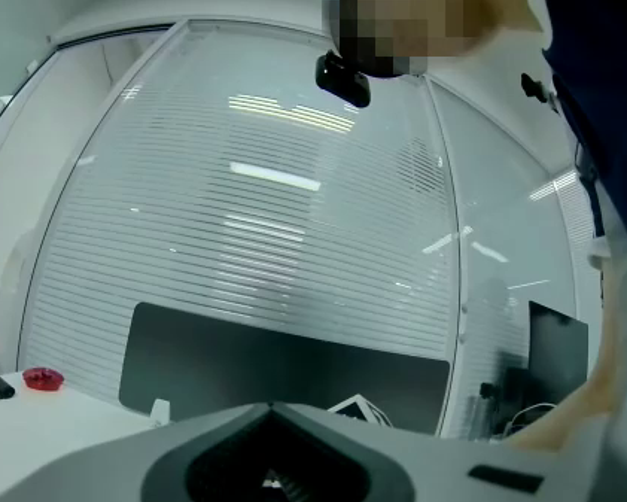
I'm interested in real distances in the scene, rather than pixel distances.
Question: Distance from point x=325, y=329 to point x=289, y=292? No need to be exact.
Answer: 12 centimetres

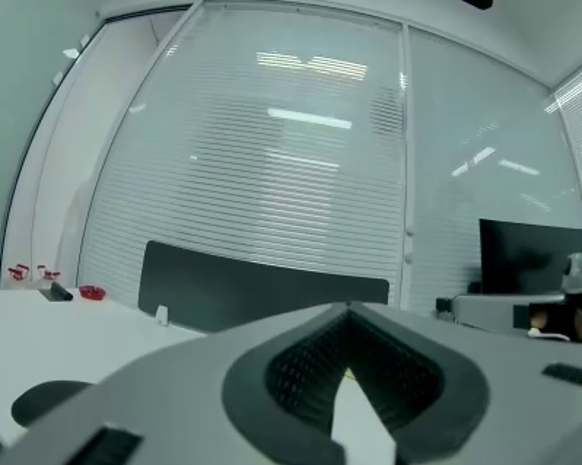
Question: Distance from point x=220, y=248 to point x=452, y=333? No need to be exact.
Answer: 71 centimetres

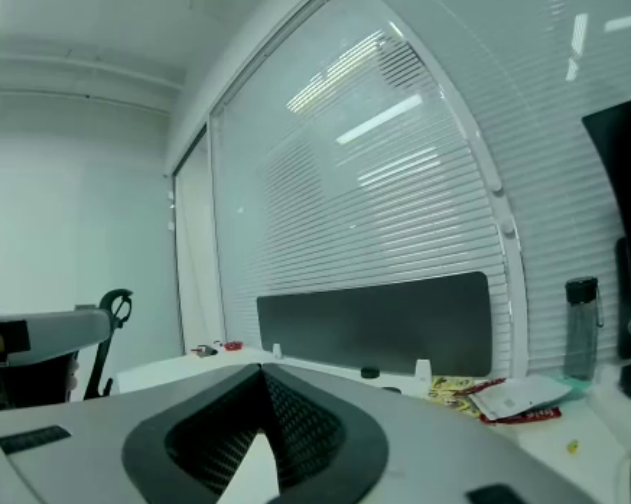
Question: Distance from point x=412, y=384 to point x=368, y=328? No need to be exact.
Answer: 18 centimetres

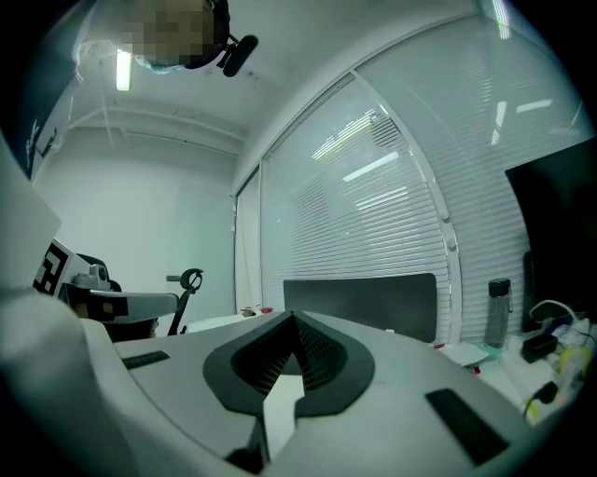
Question: Distance from point x=197, y=274 to point x=221, y=151? No need to be exact.
Answer: 226 centimetres

